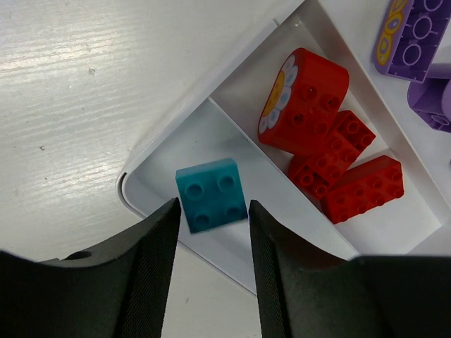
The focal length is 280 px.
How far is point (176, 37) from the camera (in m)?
0.171
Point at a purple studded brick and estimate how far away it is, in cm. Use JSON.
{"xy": [421, 27], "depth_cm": 17.1}
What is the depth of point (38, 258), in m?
0.214
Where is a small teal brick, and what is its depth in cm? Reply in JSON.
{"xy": [210, 190], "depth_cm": 14.2}
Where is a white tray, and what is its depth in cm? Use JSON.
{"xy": [206, 129], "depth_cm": 18.9}
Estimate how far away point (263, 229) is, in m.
0.101
